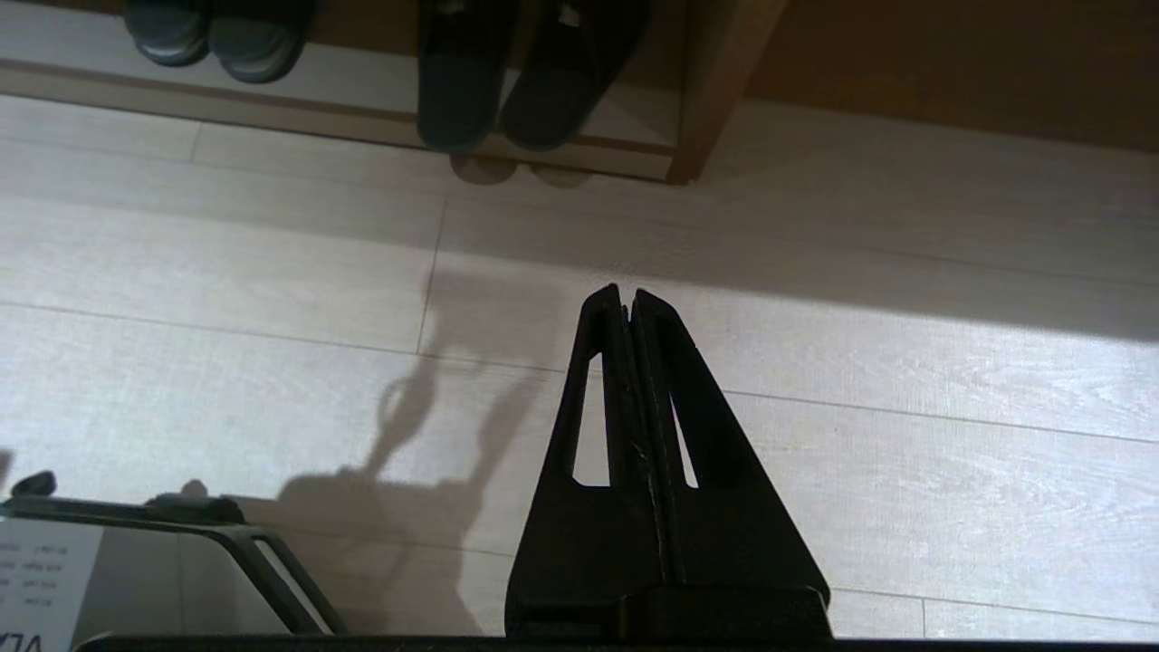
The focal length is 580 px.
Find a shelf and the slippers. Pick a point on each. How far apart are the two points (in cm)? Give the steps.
Shelf: pixel (579, 154), depth ≈ 68.2 cm
Slippers: pixel (522, 85), depth ≈ 64.7 cm
Difference across the image ≈ 9.3 cm
Depth difference = 68.2 − 64.7 = 3.5 cm
Distance = √(difference across the image² + depth difference²) = √(9.3² + 3.5²) = 9.9 cm
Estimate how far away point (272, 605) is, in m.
0.358
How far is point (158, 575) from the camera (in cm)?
35.7
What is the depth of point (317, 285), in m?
0.664
